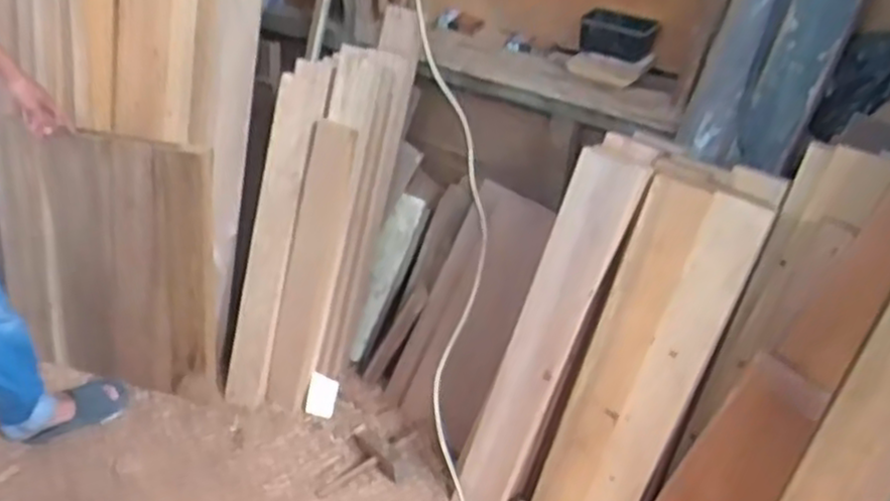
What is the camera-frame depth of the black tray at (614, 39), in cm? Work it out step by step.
Edge pixels: (579, 27), (655, 44)
True span across the line of sight ≈ 15.7 cm
Apparent span = √((655 − 579)² + (44 − 27)²) = 78 px
Focal length ≈ 770 px
Depth = focal length × true span / apparent span = 770 × 15.7 / 78 = 155.0 cm
